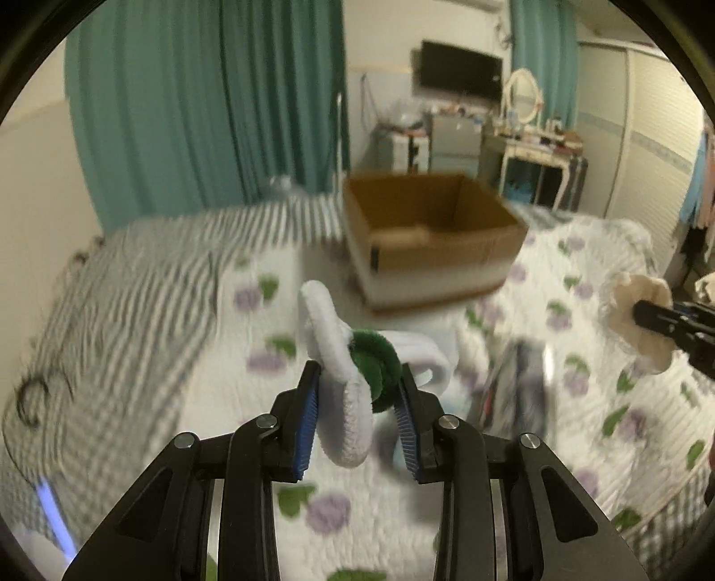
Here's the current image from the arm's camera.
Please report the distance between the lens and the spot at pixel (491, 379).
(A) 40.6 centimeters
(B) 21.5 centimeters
(B)
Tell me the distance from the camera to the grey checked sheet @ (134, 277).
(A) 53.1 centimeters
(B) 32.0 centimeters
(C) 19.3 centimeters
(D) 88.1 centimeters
(B)
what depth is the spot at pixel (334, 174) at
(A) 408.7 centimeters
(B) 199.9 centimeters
(B)
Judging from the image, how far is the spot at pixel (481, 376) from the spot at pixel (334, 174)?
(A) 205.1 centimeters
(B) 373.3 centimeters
(A)
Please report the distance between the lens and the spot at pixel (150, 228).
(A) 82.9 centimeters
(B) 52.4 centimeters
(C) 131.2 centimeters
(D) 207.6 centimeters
(B)
